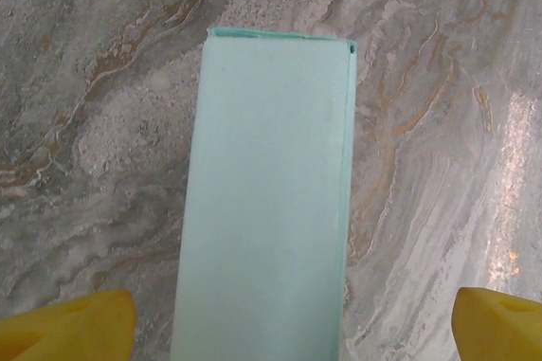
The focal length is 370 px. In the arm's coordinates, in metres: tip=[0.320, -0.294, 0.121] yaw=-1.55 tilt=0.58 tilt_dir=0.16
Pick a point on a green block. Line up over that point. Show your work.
Green block: at (260, 301)
Spot straight below the gripper: (292, 311)
Offset right in the picture ≈ -0.007 m
Offset up in the picture ≈ 0.003 m
Picture right, in the arm's axes = (cos(yaw), sin(yaw)) = (cos(-1.55), sin(-1.55)) = (0.021, -1.000)
Picture up, in the arm's axes = (-sin(yaw), cos(yaw)) = (1.000, 0.021)
Move = offset right × picture right + offset up × picture up = -0.007 × (0.021, -1.000) + 0.003 × (1.000, 0.021) = (0.003, 0.007) m
Goal = tip + move = (0.320, -0.294) + (0.003, 0.007) = (0.323, -0.287) m
Distance to move = √(0.003² + 0.007²) = 0.008 m
Lined up before moving (within 0.02 m)? 0.008 < 0.02, so yes
